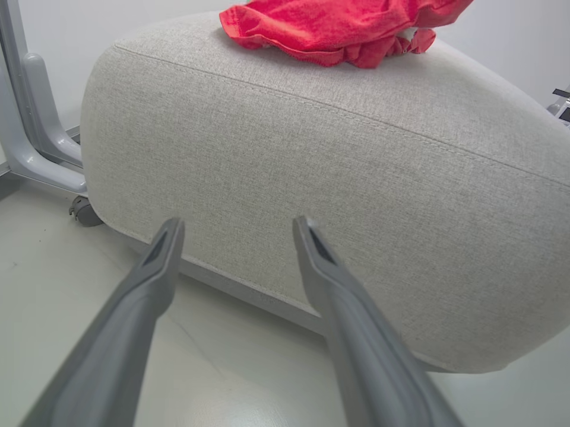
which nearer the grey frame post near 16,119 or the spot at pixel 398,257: spot at pixel 398,257
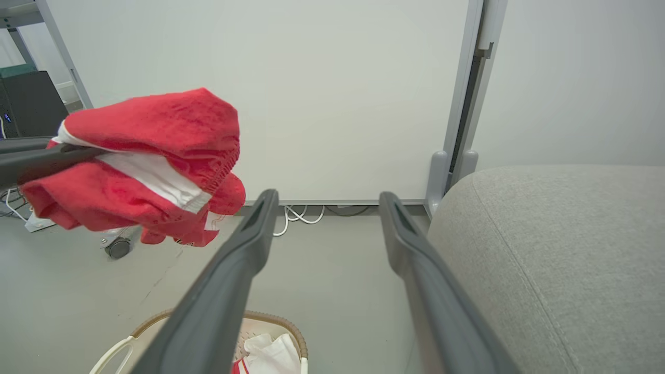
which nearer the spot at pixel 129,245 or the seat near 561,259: seat near 561,259
